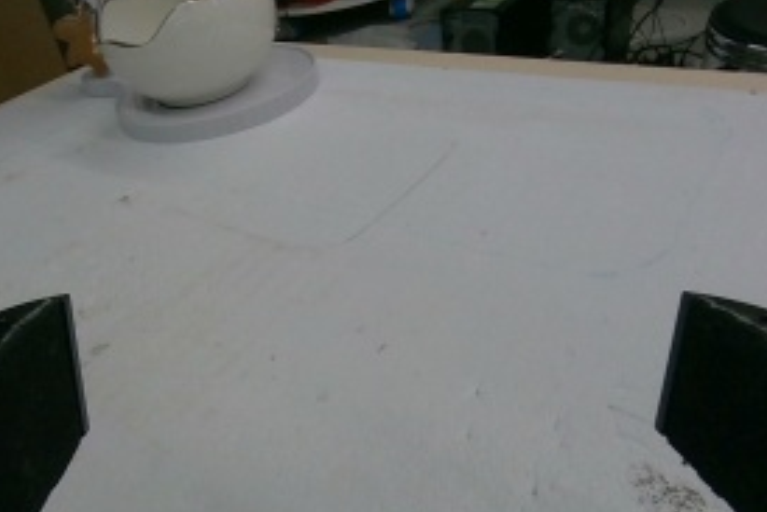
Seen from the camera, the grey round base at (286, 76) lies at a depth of 472 mm.
